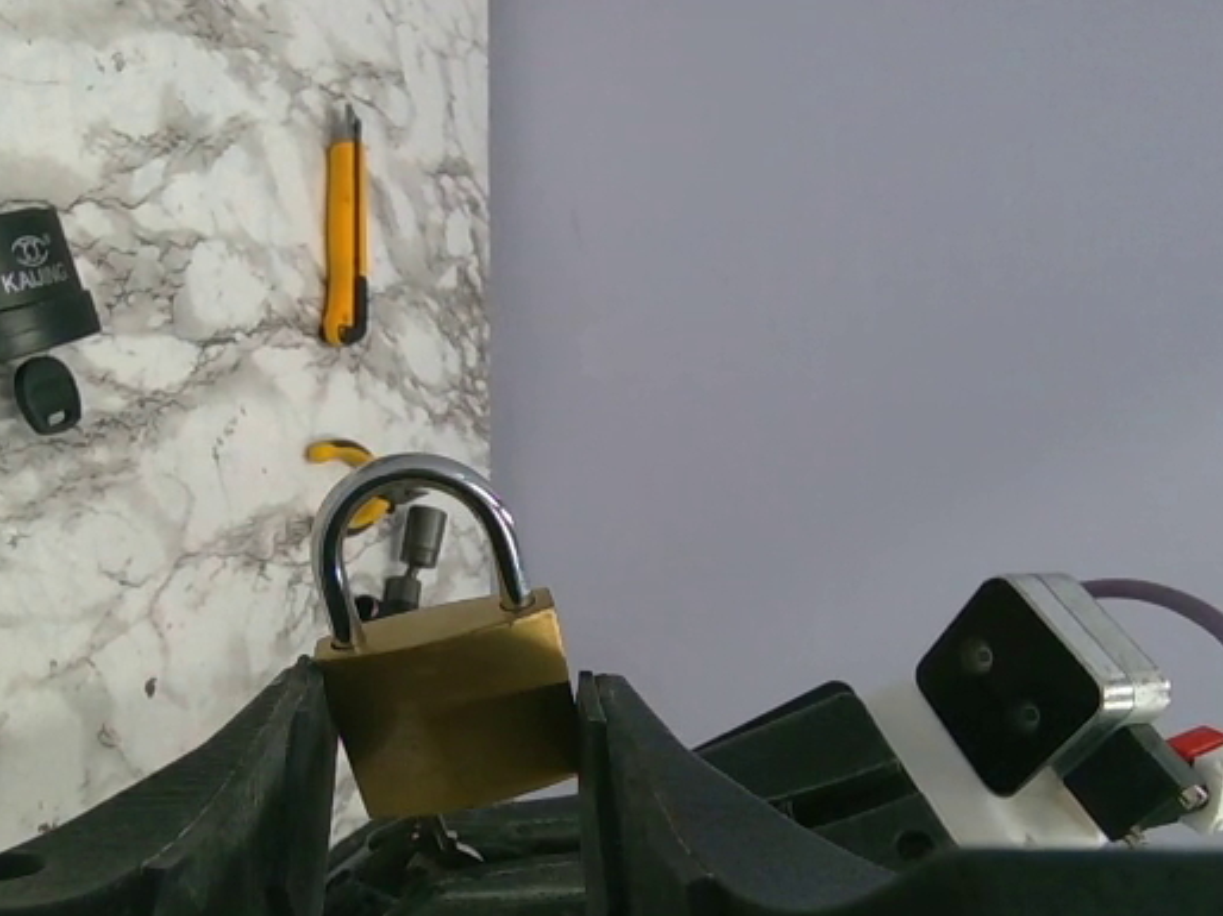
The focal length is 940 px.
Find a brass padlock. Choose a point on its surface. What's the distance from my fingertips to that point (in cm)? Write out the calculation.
Where the fingertips would meet: pixel (458, 691), depth ≈ 14.9 cm
Brass padlock: pixel (453, 710), depth ≈ 14.3 cm
Ahead = object depth - fingertip depth = 14.3 - 14.9 = -0.6 cm
Right of the fingertips ≈ 0.0 cm
Down from the fingertips ≈ 0.2 cm
Total distance = √(ahead² + right² + down²) = √((-0.6)² + 0.0² + 0.2²) = 0.6 cm
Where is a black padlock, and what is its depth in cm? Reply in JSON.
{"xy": [3, 281], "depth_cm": 31.9}
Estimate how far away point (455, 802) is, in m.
0.148
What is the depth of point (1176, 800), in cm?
19.9
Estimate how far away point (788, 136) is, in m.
0.763
